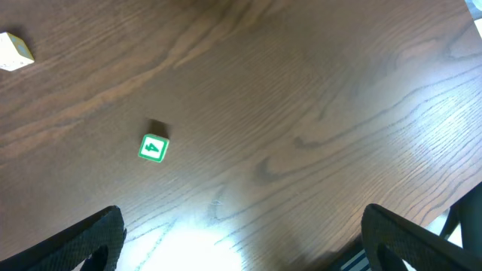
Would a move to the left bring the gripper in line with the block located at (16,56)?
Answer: Yes
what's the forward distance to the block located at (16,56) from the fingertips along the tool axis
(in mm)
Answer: 217 mm
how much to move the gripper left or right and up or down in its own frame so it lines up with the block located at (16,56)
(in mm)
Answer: 257 mm to the left; 38 mm up
